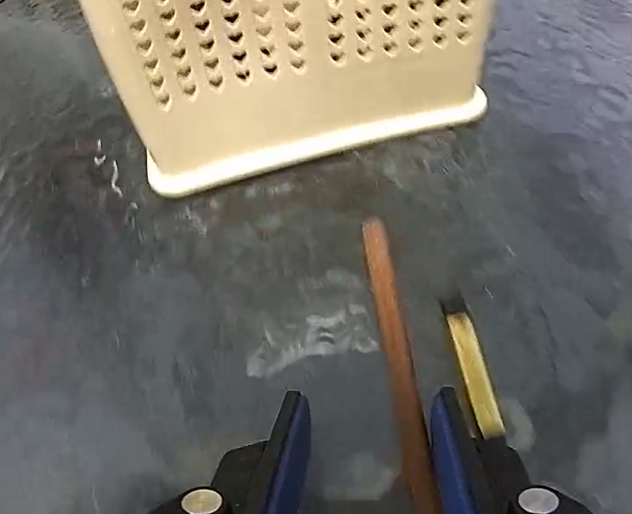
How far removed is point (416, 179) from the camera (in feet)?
0.58

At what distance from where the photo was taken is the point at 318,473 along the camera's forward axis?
0.12 metres

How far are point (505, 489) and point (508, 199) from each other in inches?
4.45

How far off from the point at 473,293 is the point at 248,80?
96 mm

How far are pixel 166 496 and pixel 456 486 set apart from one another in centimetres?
7.8

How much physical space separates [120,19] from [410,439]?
137 millimetres

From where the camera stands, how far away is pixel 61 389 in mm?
144

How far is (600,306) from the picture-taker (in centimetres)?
13.9

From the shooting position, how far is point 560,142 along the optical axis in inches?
7.20

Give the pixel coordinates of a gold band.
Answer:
(473, 370)

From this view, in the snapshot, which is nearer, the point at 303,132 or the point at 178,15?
the point at 178,15

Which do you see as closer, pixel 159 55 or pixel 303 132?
pixel 159 55

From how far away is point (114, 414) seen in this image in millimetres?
137

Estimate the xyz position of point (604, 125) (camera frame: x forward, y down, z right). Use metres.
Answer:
(0.187, -0.056, 0.118)

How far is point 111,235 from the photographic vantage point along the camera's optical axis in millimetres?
179

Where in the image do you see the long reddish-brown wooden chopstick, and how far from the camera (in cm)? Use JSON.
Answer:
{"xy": [401, 379], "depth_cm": 13.4}

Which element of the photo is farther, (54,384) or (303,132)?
(303,132)

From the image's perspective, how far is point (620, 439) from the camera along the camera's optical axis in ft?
0.38

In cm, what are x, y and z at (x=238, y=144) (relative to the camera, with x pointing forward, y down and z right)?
(17.8, -3.9, -2.7)
